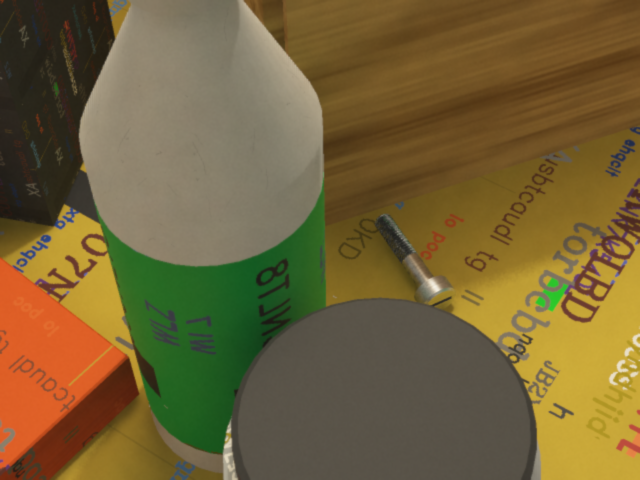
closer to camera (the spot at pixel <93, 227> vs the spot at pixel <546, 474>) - The spot at pixel <546, 474>.
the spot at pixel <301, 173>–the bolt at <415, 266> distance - 0.159 meters.
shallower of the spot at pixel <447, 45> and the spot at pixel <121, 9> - The spot at pixel <447, 45>.
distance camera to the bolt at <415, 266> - 0.456 meters.
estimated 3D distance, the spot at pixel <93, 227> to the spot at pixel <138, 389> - 0.083 meters.
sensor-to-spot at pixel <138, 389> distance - 0.436 meters.
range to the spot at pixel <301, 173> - 0.305 meters.
